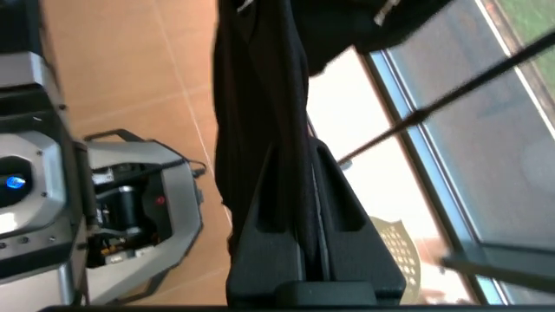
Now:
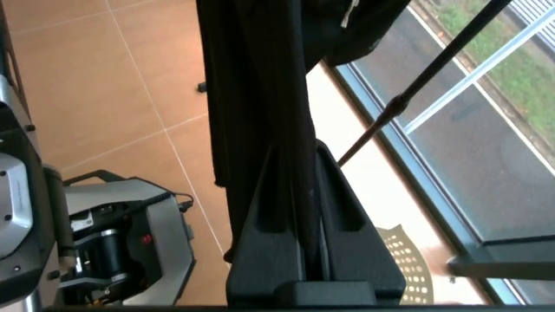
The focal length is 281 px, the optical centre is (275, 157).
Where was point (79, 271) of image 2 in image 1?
[99, 222]
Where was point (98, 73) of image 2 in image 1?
[123, 25]
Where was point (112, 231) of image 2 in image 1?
[129, 188]
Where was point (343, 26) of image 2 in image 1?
[377, 22]
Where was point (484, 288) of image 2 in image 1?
[471, 283]
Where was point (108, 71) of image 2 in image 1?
[133, 25]
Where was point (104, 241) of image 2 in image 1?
[122, 196]
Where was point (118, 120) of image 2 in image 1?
[140, 77]
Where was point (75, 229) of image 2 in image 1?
[96, 182]
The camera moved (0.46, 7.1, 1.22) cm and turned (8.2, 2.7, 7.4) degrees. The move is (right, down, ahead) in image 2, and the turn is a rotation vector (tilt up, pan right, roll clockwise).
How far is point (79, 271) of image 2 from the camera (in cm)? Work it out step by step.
In image 1: (99, 222)
Lens distortion: small
Corrected for the turn = (99, 222) rotated by (-8.2, -2.7, -7.4) degrees = (84, 294)
Shift in y = 294 - 271 = 23 px
Pixels from centre = 294 - 157 = 137 px
Depth = (focal length * move down - pixels from centre * move ahead) / shift = (281 * 7.1 - 137 * 1.22) / 23 = (1995.1 - 167.14) / 23 = 1827.96 / 23 = 79.5 cm
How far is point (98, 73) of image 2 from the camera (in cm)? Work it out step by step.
In image 1: (123, 25)
Lens distortion: small
Corrected for the turn = (123, 25) rotated by (-8.2, -2.7, -7.4) degrees = (101, 89)
Shift in y = 89 - 73 = 16 px
Pixels from centre = 89 - 157 = -68 px
Depth = (focal length * move down - pixels from centre * move ahead) / shift = (281 * 7.1 - (-68) * 1.22) / 16 = (1995.1 - (-82.96)) / 16 = 2078.06 / 16 = 129.9 cm
